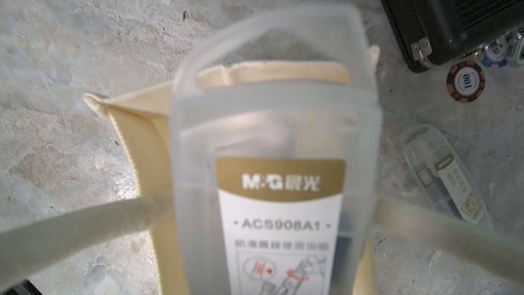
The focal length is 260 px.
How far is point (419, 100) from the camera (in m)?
0.274
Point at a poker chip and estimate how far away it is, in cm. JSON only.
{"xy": [466, 78], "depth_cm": 27.3}
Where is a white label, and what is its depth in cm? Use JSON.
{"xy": [279, 236], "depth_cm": 5.7}
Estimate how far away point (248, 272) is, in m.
0.062
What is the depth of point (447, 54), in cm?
21.3
